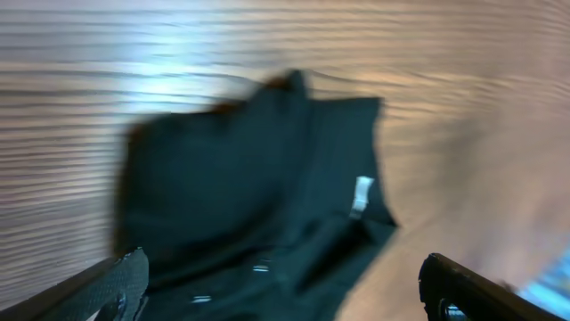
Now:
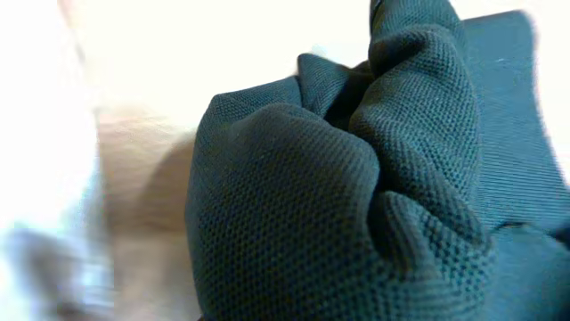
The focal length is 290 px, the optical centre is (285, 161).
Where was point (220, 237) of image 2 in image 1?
moved
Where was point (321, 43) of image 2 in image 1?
out of view
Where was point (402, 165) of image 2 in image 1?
moved
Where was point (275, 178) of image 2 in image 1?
moved
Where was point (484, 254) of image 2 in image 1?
moved
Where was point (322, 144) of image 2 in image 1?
moved
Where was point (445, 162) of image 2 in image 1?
moved
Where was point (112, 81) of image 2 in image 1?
out of view
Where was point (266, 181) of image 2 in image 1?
moved
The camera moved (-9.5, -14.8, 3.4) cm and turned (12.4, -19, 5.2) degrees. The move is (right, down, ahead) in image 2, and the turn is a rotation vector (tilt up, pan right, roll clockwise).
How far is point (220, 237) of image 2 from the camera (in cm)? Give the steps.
In image 1: it moved, so can't triangulate
Depth by eye: about 6.0 cm
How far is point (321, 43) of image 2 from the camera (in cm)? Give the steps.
In image 1: out of view, so can't triangulate
Depth by eye: about 16.0 cm
